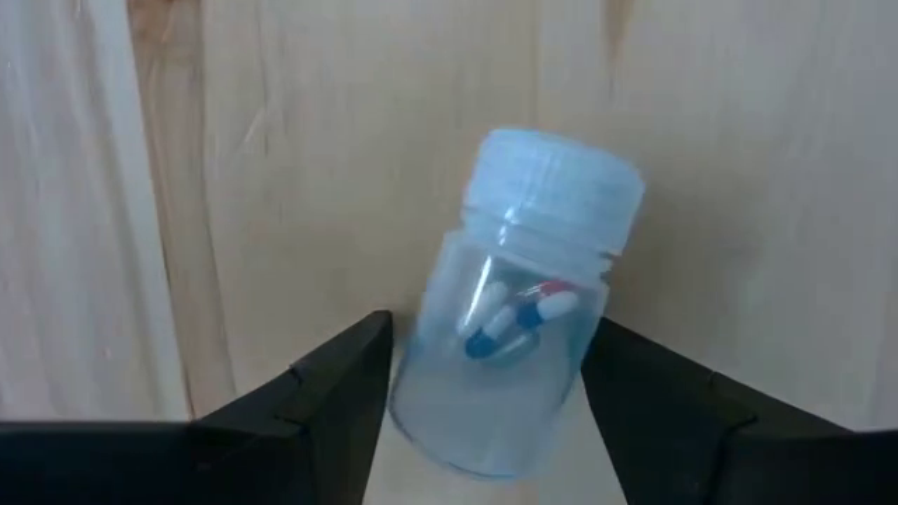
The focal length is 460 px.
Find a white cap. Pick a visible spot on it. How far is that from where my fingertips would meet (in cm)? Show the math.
Where the fingertips would meet: at (494, 336), depth ≈ 11.0 cm
White cap: at (550, 184), depth ≈ 8.4 cm
Forward = object depth - fingertip depth = 8.4 - 11.0 = -2.6 cm
Right of the fingertips ≈ 0.8 cm
Down from the fingertips ≈ -3.2 cm
Total distance = sqrt(forward^2 + right^2 + down^2) = sqrt((-2.6)^2 + 0.8^2 + (-3.2)^2) = 4.2 cm
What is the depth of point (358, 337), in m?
0.088
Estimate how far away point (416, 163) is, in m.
0.100
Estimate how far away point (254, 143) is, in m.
0.098
